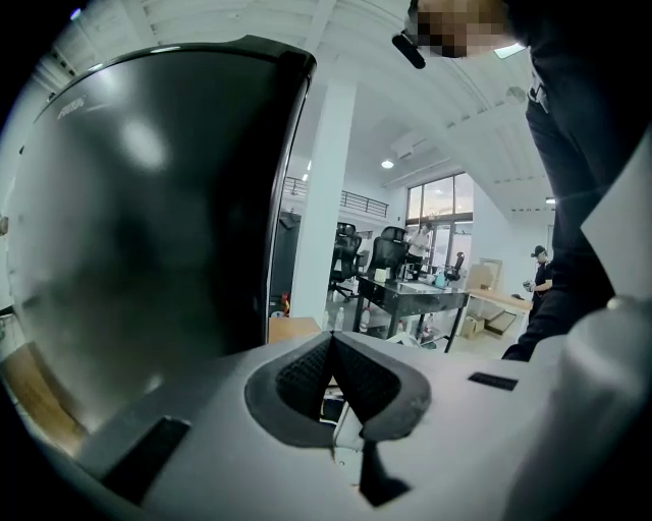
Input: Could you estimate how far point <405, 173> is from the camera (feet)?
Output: 19.4 feet
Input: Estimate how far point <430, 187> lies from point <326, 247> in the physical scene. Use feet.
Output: 22.7 feet
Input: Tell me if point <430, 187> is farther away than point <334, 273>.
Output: yes
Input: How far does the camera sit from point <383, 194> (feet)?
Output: 23.0 feet
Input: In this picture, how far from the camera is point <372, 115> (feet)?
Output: 11.7 feet
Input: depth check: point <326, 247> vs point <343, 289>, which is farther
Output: point <343, 289>
